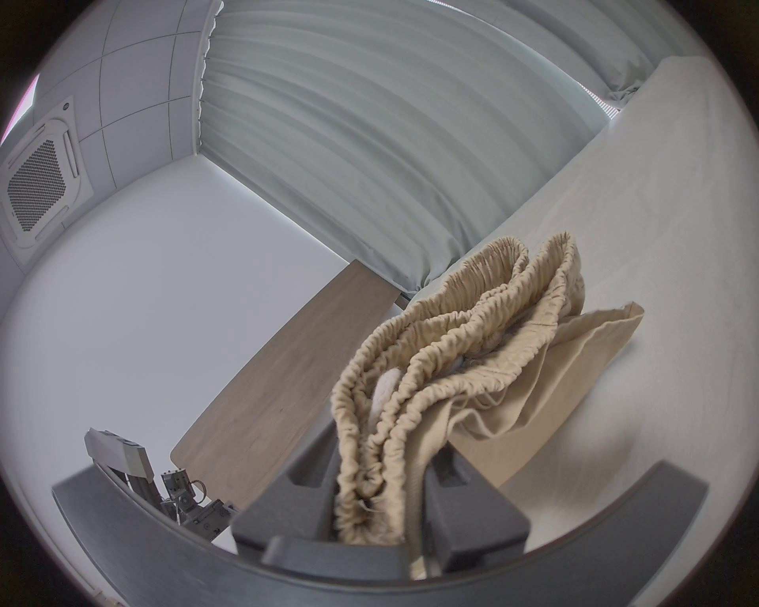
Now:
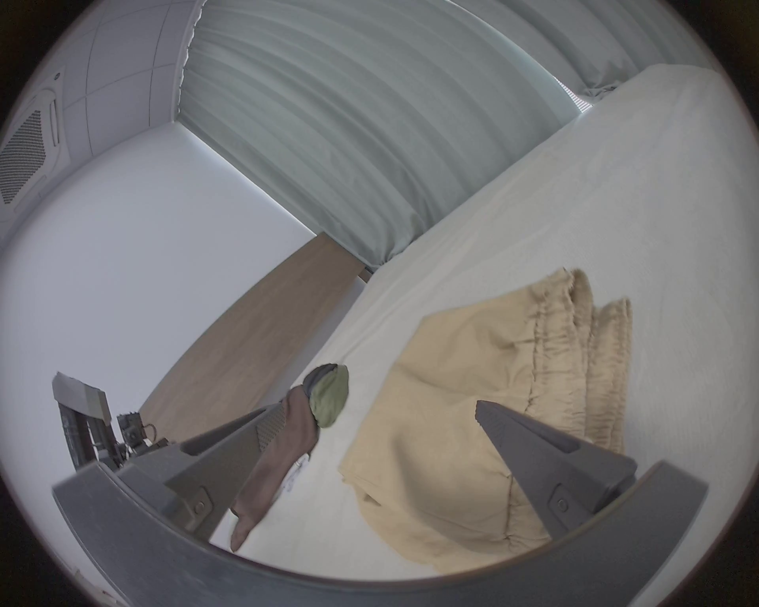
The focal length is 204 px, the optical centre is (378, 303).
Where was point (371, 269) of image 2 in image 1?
[408, 295]
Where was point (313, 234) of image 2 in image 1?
[346, 262]
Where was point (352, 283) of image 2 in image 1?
[388, 311]
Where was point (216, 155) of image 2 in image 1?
[242, 187]
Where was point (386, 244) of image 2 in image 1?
[422, 270]
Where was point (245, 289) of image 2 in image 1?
[281, 323]
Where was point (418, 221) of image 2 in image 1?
[454, 245]
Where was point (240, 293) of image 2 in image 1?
[277, 327]
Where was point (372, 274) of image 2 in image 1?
[409, 300]
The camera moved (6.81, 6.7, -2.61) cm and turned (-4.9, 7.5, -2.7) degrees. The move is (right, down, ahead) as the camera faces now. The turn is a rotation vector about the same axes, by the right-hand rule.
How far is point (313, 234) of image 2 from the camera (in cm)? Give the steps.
Match in image 1: (346, 262)
Lens distortion: small
With the camera's turn undone = (346, 262) rotated by (4.9, -7.5, 2.7) degrees = (319, 240)
Shift in x = 319 − 313 = 6 px, too small to triangulate
Depth by eye ≈ 136.4 cm
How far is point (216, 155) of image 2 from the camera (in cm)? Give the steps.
Match in image 1: (242, 187)
Lens distortion: too large to triangulate
Depth by eye ≈ 114.1 cm
